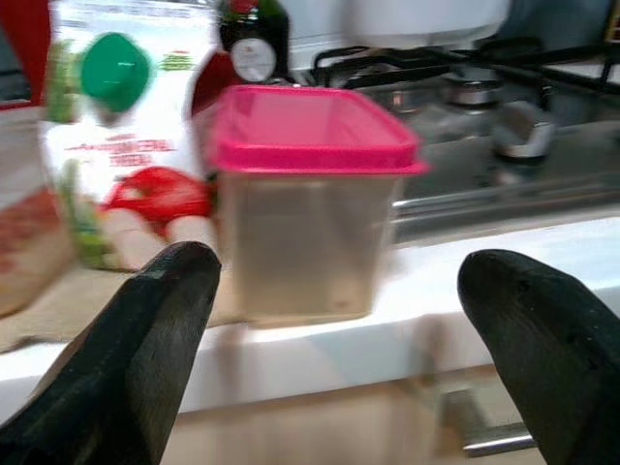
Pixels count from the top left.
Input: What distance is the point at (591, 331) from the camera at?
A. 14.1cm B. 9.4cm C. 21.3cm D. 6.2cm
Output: D
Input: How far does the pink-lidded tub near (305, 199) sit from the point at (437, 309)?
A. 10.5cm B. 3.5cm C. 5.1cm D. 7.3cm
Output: D
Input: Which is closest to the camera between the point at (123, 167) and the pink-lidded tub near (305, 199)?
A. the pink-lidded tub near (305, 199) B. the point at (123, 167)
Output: A
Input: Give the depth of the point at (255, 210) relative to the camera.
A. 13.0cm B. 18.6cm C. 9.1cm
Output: A
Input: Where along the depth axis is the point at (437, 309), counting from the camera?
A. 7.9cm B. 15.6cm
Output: B
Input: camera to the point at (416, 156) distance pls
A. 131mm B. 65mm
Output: A
